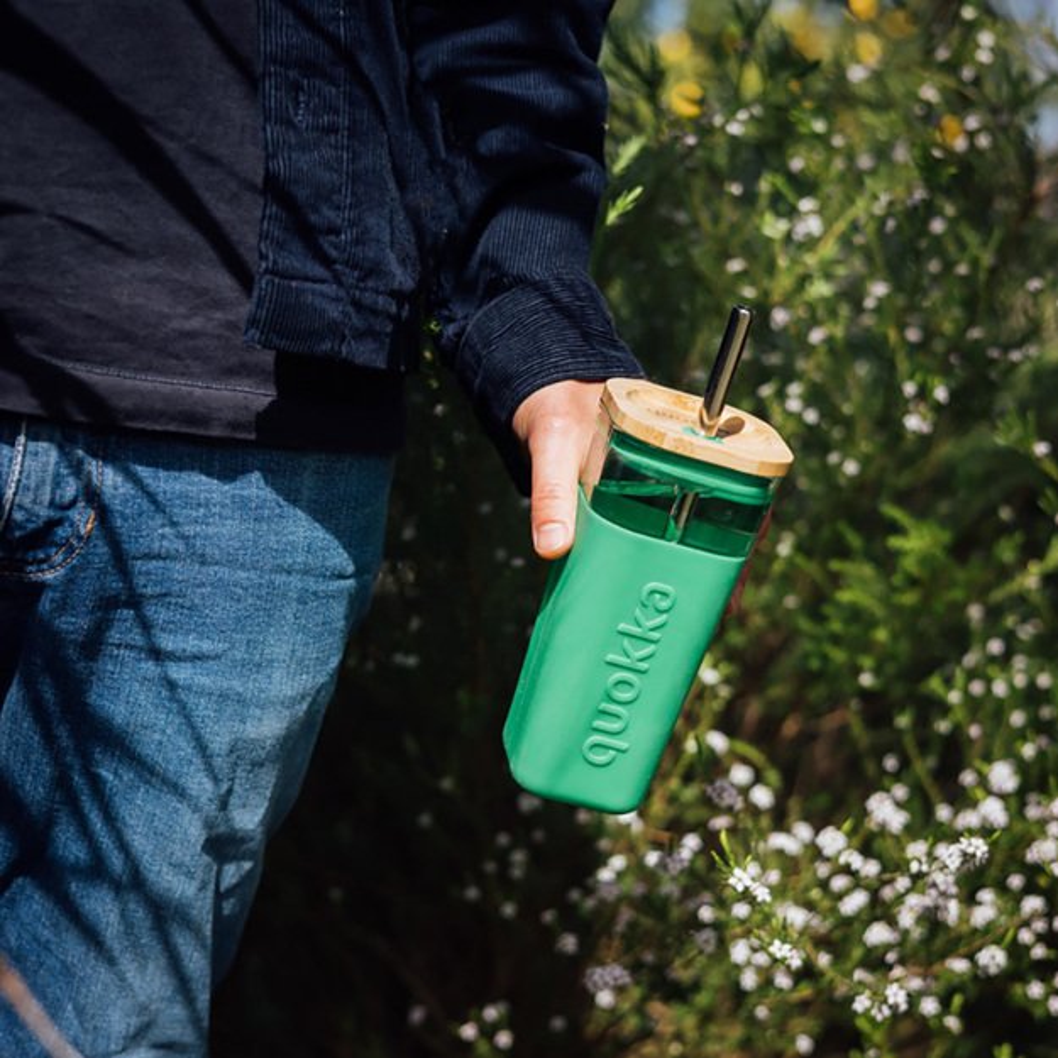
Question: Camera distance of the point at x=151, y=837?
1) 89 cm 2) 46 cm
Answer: 1

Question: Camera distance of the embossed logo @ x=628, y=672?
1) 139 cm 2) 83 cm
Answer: 2

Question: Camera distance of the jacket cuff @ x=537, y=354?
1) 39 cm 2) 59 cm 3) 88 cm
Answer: 3

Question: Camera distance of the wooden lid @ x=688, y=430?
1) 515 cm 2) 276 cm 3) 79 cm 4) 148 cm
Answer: 3

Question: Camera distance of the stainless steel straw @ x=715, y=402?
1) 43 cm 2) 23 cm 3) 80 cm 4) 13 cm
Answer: 3

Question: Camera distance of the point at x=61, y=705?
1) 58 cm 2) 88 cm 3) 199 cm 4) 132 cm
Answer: 2

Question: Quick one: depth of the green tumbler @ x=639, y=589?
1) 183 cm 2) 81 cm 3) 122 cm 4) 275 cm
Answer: 2

